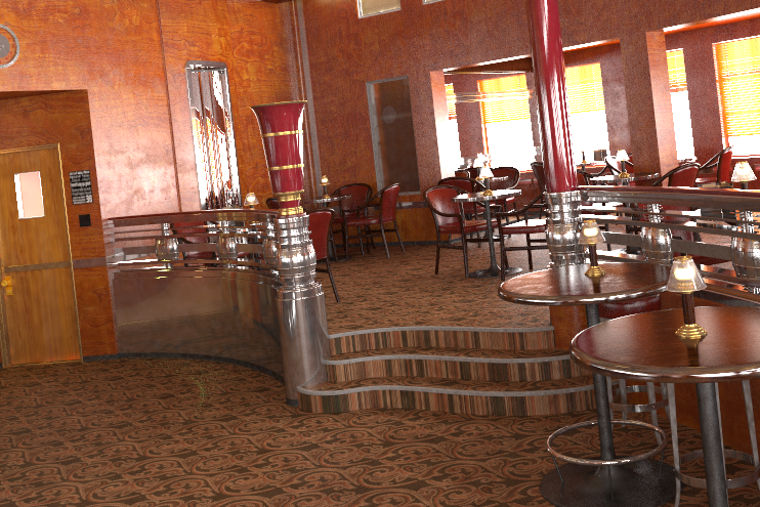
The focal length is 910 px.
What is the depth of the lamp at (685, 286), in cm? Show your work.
Edges: (686, 255), (685, 340)
Actual span ~ 27.8 cm
Span in pixels = sqrt((686 - 685)**2 + (340 - 255)**2) = 85 px
Depth = focal length * actual span / span in pixels = 910 * 27.8 / 85 = 297.6 cm
